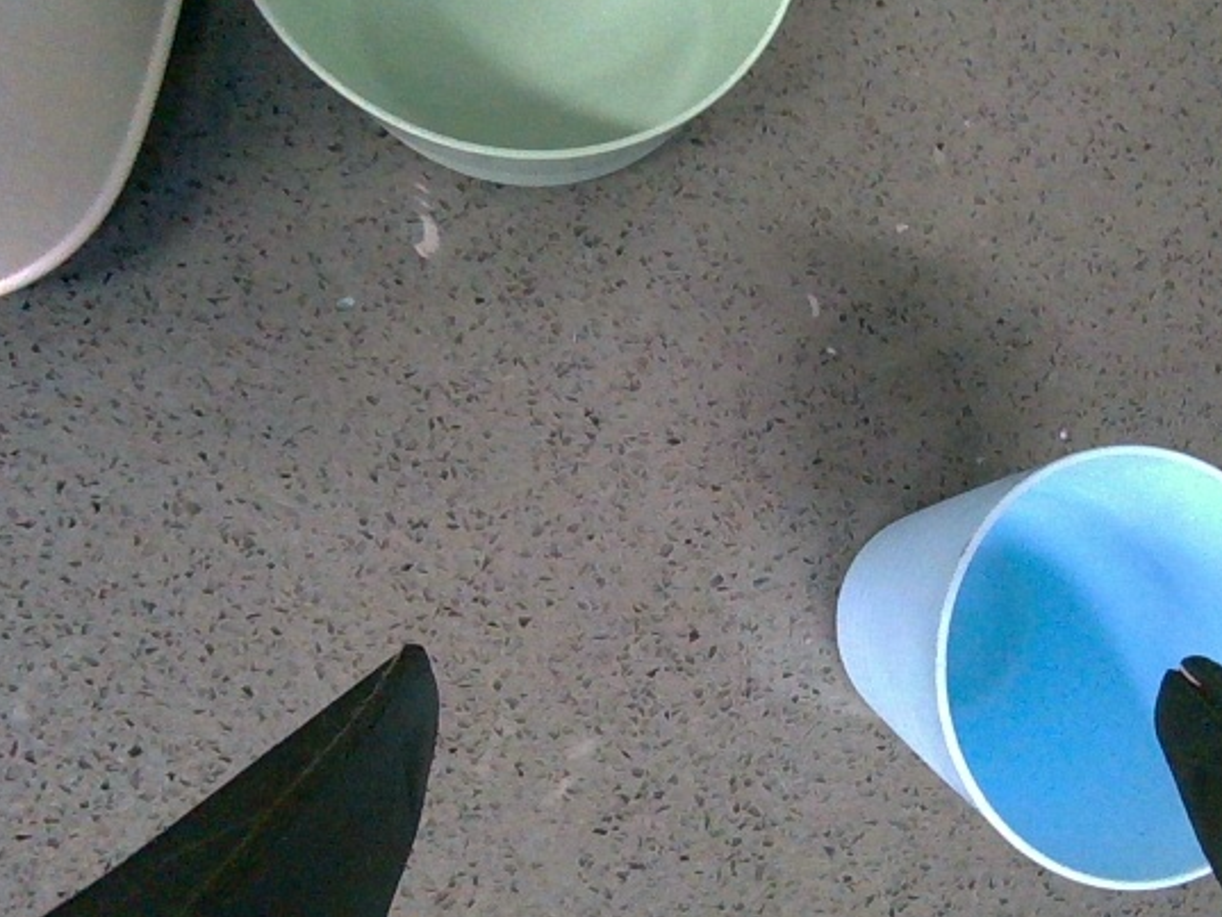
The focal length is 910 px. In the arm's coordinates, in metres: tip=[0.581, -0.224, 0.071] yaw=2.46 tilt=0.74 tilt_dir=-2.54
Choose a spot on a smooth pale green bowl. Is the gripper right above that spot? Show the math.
Smooth pale green bowl: pixel (524, 58)
Going straight down, the gripper lands at: (604, 669)
Offset right in the image ≈ -0.029 m
Offset up in the image ≈ 0.147 m
Image right, in the arm's axes = (cos(yaw), sin(yaw)) = (cos(2.46), sin(2.46)) = (-0.777, 0.630)
Image up, in the arm's axes = (-sin(yaw), cos(yaw)) = (-0.630, -0.777)
Move = offset right × image right + offset up × image up = -0.029 × (-0.777, 0.630) + 0.147 × (-0.630, -0.777) = (-0.070, -0.132) m
New position = tip + move = (0.581, -0.224) + (-0.070, -0.132) = (0.511, -0.356) m
Distance to move = √((-0.070)² + (-0.132)²) = 0.149 m
Lined up (within 0.02 m)? 0.149 ≥ 0.02, so no
